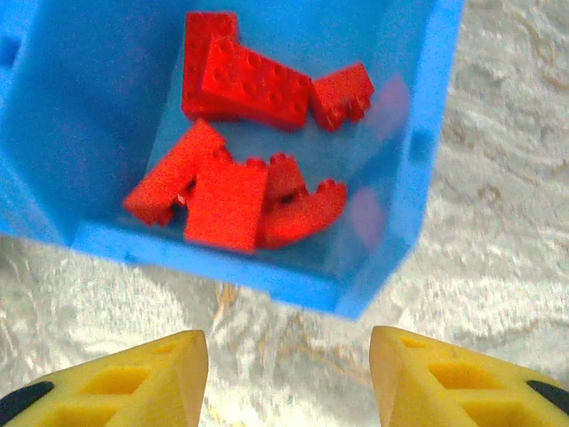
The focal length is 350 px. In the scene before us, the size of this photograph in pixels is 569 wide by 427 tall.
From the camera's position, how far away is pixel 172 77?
0.23 metres

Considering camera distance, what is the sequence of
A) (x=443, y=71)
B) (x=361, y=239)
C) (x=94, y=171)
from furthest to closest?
1. (x=94, y=171)
2. (x=361, y=239)
3. (x=443, y=71)

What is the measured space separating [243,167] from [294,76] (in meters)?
0.08

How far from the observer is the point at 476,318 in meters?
0.21

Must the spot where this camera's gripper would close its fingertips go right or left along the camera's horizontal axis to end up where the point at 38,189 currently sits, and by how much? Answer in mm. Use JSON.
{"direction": "left", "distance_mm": 98}

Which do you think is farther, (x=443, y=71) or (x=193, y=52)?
(x=193, y=52)

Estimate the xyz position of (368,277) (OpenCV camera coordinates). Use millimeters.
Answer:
(31, 24, 131)

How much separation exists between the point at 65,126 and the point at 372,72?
0.566 ft

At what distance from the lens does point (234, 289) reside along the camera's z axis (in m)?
0.22

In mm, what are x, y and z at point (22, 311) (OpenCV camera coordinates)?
(-165, 61, 215)

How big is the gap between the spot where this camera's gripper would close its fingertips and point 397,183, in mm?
60

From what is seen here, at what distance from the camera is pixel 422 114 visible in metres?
0.11

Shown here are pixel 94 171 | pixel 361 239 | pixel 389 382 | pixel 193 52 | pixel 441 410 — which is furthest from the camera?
pixel 193 52

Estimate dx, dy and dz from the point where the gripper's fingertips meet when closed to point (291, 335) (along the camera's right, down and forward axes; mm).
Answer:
(2, 40, 120)

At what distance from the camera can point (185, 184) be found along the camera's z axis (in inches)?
7.42

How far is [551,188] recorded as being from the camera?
223mm

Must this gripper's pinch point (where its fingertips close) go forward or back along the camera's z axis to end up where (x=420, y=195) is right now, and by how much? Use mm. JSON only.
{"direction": "forward", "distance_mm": 18}

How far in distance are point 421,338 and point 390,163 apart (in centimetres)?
6.5

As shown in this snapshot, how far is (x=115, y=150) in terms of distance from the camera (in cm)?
18.0

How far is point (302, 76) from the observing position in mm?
201

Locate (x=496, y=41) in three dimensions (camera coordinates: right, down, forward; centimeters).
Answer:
(14.4, -11.8, 23.4)

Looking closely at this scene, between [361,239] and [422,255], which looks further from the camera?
[422,255]

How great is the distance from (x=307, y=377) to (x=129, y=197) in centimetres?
14.7

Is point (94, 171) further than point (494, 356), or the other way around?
point (494, 356)

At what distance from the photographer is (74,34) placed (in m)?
0.13

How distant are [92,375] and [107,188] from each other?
0.13 m

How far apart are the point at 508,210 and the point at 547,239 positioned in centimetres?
3.0
